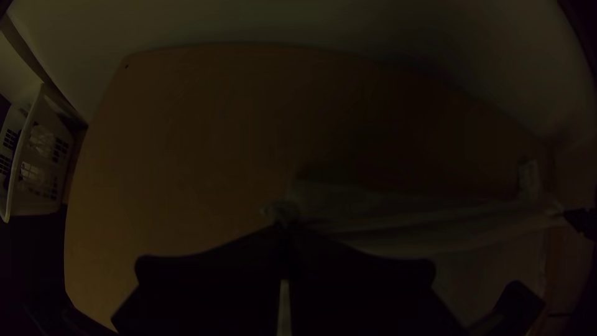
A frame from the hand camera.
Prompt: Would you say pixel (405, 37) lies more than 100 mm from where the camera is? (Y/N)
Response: Y

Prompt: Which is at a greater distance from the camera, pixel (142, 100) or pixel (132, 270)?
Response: pixel (142, 100)

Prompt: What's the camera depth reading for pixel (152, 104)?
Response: 223 mm

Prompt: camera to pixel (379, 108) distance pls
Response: 234 mm

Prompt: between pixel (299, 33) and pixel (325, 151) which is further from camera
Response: pixel (299, 33)

